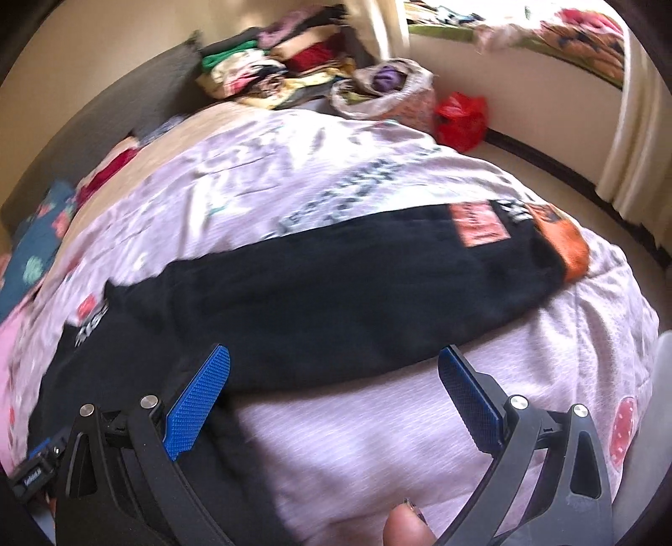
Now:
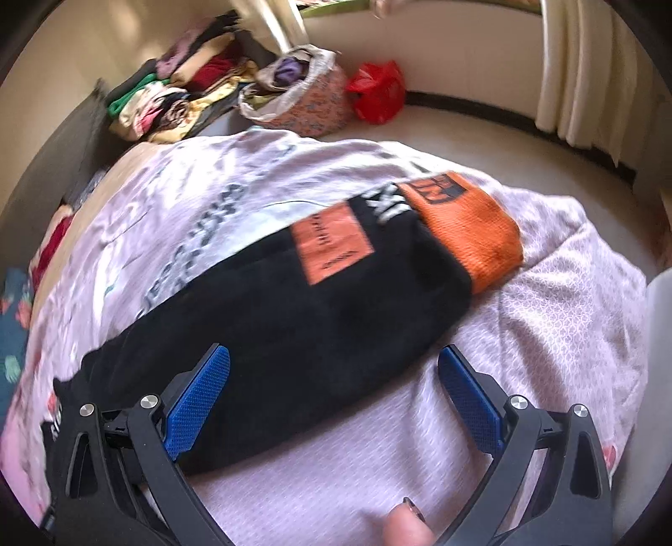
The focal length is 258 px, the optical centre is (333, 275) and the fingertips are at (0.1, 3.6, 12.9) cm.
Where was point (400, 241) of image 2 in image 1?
[525, 236]
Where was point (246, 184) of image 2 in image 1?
[399, 163]
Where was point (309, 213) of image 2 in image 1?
[461, 200]
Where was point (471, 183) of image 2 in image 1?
[563, 215]
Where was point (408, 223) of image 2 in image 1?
[529, 226]
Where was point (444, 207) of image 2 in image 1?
[549, 224]
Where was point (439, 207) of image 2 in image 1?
[546, 223]
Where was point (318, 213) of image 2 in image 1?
[469, 203]
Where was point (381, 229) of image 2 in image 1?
[514, 225]
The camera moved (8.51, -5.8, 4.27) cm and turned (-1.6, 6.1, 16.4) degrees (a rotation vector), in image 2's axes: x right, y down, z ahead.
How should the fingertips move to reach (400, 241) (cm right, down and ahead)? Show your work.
Same point in image 1: (525, 236)
Lens distortion: too large to triangulate
Depth by eye ≈ 13.5 cm
Right of the camera = (x − centre x) × depth ÷ focal length = (400 − 333) × 13.5 ÷ 258 = 3.5 cm
Down from the camera = (y − centre y) × depth ÷ focal length = (241 − 275) × 13.5 ÷ 258 = -1.8 cm
Offset = (right, down, depth) − fingertips = (3.5, -1.8, 13.5) − (0.1, 3.6, 12.9) = (3.4, -5.4, 0.6) cm
Is that point where the fingertips would close? no
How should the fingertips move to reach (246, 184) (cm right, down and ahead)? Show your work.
Same point in image 1: (399, 163)
Lens distortion: too large to triangulate
Depth by eye ≈ 21.8 cm
Right of the camera ≈ -8.0 cm
Down from the camera ≈ -8.4 cm
Offset = (right, down, depth) − fingertips = (-8.0, -8.4, 21.8) − (0.1, 3.6, 12.9) = (-8.1, -12.0, 8.9) cm
Is that point where the fingertips would close? no
